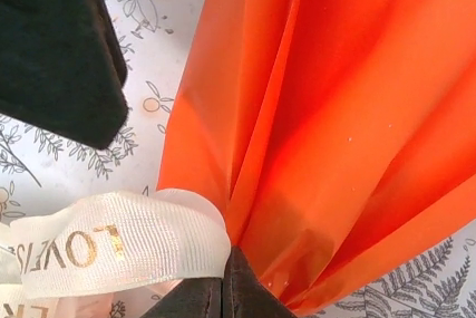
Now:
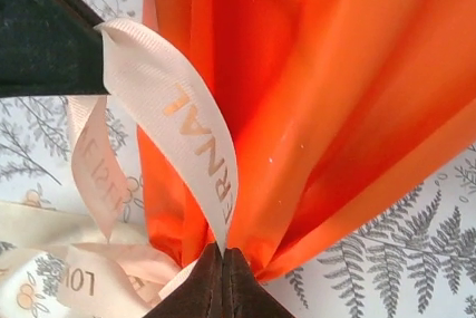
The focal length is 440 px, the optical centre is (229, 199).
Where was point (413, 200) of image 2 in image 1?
[441, 263]
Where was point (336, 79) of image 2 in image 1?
[432, 61]
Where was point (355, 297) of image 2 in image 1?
out of view
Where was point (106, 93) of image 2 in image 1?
moved
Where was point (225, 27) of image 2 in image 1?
[304, 15]
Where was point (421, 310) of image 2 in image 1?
out of view
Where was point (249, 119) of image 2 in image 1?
[318, 106]
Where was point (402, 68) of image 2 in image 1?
out of view
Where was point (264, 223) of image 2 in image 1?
[329, 217]
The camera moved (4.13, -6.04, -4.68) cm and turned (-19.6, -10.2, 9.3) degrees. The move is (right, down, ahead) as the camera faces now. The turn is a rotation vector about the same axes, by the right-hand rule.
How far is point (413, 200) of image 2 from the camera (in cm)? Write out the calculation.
Same point in image 1: (441, 263)
Lens distortion: small
Without the rotation = (441, 263) rotated by (19.6, 10.2, -9.3) degrees = (551, 62)
Disparity in x = 551 − 413 = 138 px
Pixels from centre = 551 − 229 = 322 px
Depth = (focal length × move right − pixels from centre × move ahead) ÷ disparity = (440 × 4.13 − 322 × (-4.68)) ÷ 138 = (1817.2 − (-1506.96)) ÷ 138 = 3324.16 ÷ 138 = 24.1 cm
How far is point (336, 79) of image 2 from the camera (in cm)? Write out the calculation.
Same point in image 1: (432, 61)
Lens distortion: small
Without the rotation = (432, 61) rotated by (19.6, 10.2, -9.3) degrees = (549, -218)
Disparity in y = -218 − 79 = -297 px
Pixels from centre = -218 − 199 = -417 px
Depth = (focal length × move down − pixels from centre × move ahead) ÷ disparity = (440 × (-6.04) − (-417) × (-4.68)) ÷ (-297) = (-2657.6 − 1951.56) ÷ (-297) = -4609.16 ÷ (-297) = 15.5 cm
